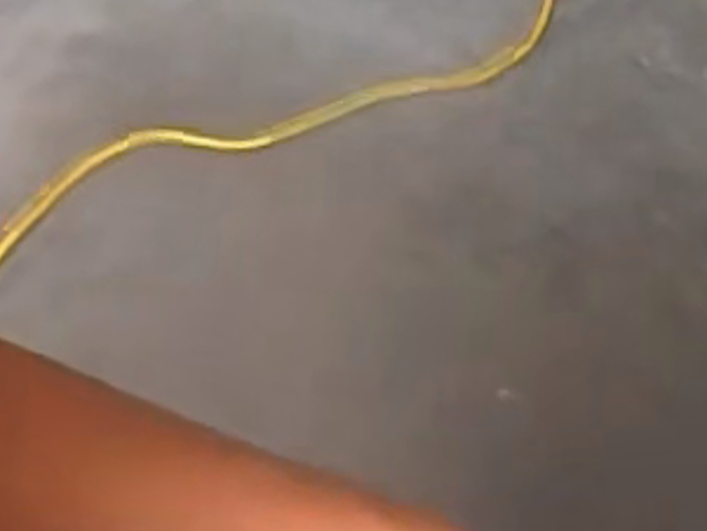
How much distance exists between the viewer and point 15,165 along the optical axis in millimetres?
1807

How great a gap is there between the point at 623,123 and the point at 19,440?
4.756ft

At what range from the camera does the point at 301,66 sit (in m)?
1.81

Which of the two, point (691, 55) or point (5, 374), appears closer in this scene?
point (5, 374)

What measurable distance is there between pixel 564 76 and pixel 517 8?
11.0 centimetres

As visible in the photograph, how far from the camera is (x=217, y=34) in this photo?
73.48 inches

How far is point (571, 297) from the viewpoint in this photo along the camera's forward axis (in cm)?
159.6

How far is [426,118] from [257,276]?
0.943ft

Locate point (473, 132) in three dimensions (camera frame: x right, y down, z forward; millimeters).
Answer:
(148, -164, 1730)

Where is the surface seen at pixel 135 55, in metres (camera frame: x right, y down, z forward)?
(-0.273, -0.266, 1.832)

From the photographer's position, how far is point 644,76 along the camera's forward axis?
1.76 m

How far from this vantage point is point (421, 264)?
165.8cm

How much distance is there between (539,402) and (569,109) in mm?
388

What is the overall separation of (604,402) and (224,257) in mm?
482

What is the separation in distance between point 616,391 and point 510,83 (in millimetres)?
421

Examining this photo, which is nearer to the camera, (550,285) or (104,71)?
(550,285)

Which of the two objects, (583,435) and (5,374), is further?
(583,435)

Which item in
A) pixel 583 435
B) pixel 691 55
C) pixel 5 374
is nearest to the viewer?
pixel 5 374

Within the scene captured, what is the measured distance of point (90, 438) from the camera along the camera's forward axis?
1.120 ft

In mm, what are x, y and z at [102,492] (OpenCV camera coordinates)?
(-59, 54, 342)

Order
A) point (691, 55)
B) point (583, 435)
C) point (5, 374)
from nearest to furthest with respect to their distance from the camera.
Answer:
point (5, 374)
point (583, 435)
point (691, 55)

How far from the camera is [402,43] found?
1.80 metres

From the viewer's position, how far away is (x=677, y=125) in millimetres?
1704
